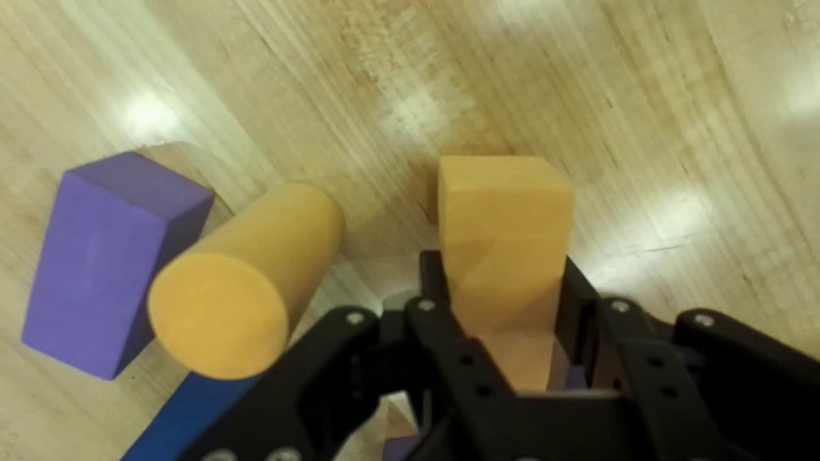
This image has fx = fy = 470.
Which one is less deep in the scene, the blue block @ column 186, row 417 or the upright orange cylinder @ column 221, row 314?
The upright orange cylinder.
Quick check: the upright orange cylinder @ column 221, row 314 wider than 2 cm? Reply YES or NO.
YES.
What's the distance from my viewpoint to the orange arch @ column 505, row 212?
13.8 cm.
